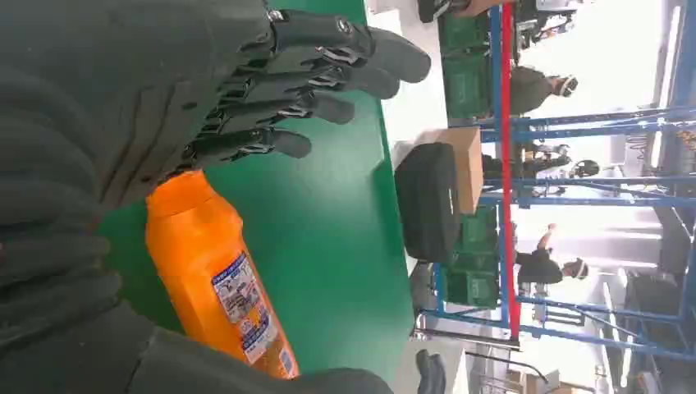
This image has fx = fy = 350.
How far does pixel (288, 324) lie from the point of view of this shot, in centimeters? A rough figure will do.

~46 centimeters

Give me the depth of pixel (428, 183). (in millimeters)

~822 millimeters

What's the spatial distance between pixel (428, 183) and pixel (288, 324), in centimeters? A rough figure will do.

~49 centimeters

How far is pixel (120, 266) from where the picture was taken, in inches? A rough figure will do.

~11 inches

